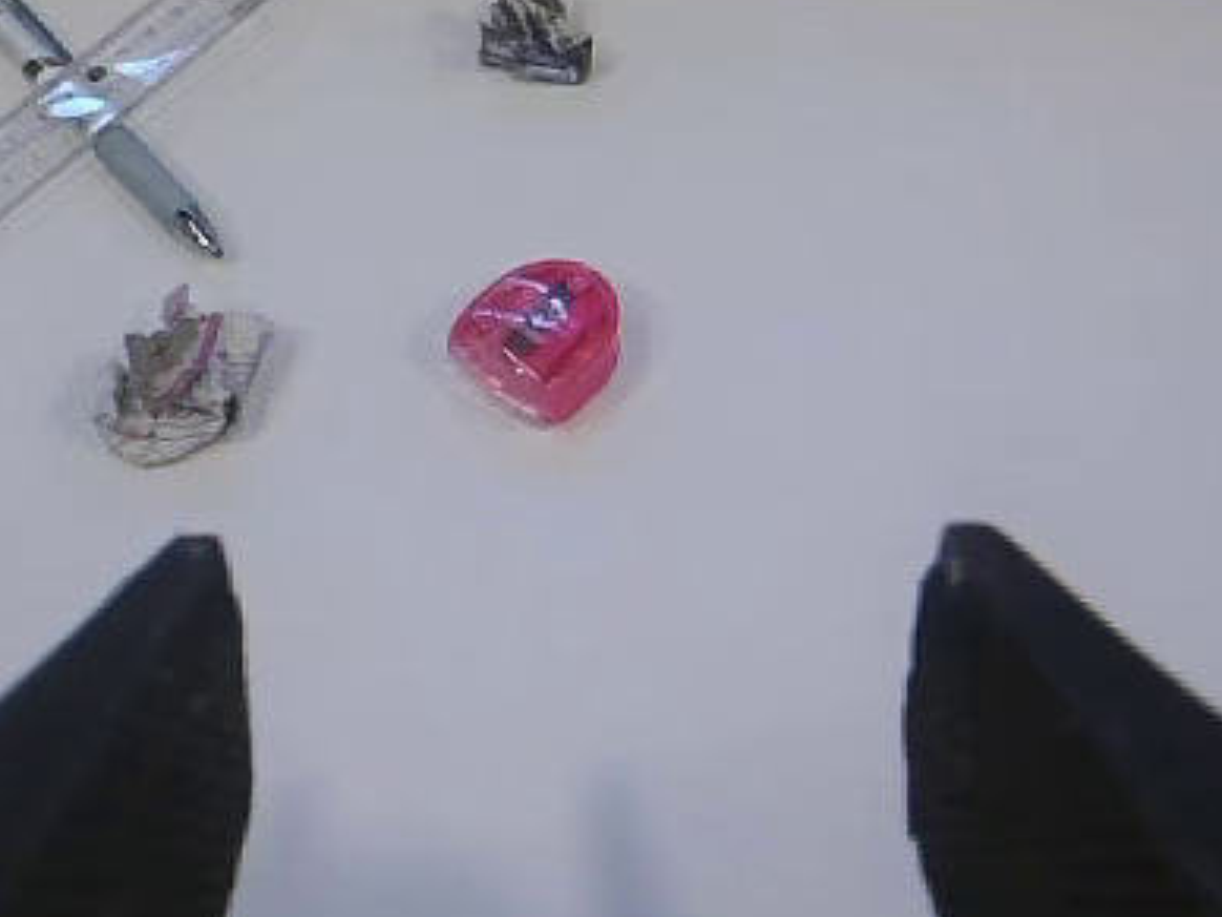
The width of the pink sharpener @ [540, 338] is 4 cm.
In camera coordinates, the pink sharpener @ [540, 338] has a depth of 38 cm.
